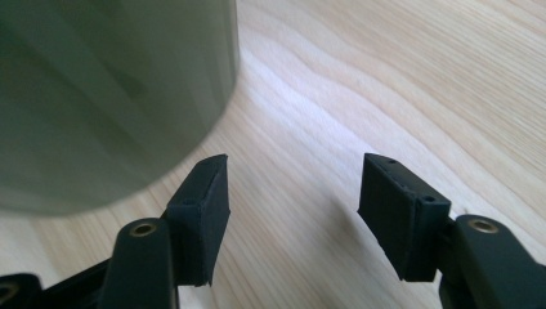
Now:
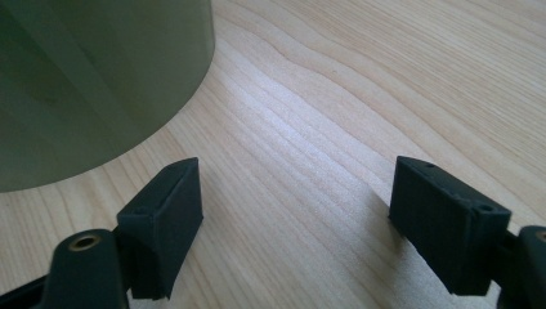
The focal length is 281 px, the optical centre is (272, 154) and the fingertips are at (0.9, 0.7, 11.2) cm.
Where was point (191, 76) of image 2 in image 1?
[221, 91]
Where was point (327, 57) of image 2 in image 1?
[351, 66]
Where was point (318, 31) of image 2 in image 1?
[342, 37]
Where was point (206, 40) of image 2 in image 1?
[233, 51]
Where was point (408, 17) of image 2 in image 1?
[432, 17]
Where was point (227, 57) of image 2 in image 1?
[253, 69]
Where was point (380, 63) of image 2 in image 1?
[404, 72]
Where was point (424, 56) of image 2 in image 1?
[448, 61]
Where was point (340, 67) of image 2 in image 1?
[364, 77]
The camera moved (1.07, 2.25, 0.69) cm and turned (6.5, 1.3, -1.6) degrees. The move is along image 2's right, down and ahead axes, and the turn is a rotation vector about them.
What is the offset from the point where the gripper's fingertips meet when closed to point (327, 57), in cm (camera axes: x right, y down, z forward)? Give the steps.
In image 1: (351, 66)
Lens distortion: small
With the camera's turn undone = (351, 66) rotated by (-6.5, -1.3, 1.6) degrees = (344, 102)
Disparity in y = 102 - 57 = 45 px
Pixels from centre = 102 - 154 = -52 px
Depth = (focal length · move down - pixels from centre · move ahead) / disparity = (281 · 2.25 - (-52) · 0.69) / 45 = (632.25 - (-35.88)) / 45 = 668.13 / 45 = 14.8 cm
Right of the camera = (x - centre x) · depth / focal length = (327 - 272) · 14.8 / 281 = 2.9 cm
Down from the camera = (y - centre y) · depth / focal length = (57 - 154) · 14.8 / 281 = -5.1 cm
From the fingertips = (right, down, depth) - fingertips = (2.9, -5.1, 14.8) - (0.9, 0.7, 11.2) = (2.0, -5.8, 3.6) cm
Would closing now pinch that exact spot? no
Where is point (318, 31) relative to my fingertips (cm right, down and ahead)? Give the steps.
In image 1: (342, 37)
Lens distortion: small
With the camera's turn undone = (342, 37) rotated by (-6.5, -1.3, 1.6) degrees = (335, 75)
Disparity in y = 75 - 31 = 44 px
Pixels from centre = 75 - 154 = -79 px
Depth = (focal length · move down - pixels from centre · move ahead) / disparity = (281 · 2.25 - (-79) · 0.69) / 44 = (632.25 - (-54.51)) / 44 = 686.76 / 44 = 15.6 cm
Right of the camera = (x - centre x) · depth / focal length = (318 - 272) · 15.6 / 281 = 2.6 cm
Down from the camera = (y - centre y) · depth / focal length = (31 - 154) · 15.6 / 281 = -6.8 cm
From the fingertips = (right, down, depth) - fingertips = (2.6, -6.8, 15.6) - (0.9, 0.7, 11.2) = (1.7, -7.5, 4.4) cm
Would closing now pinch that exact spot? no
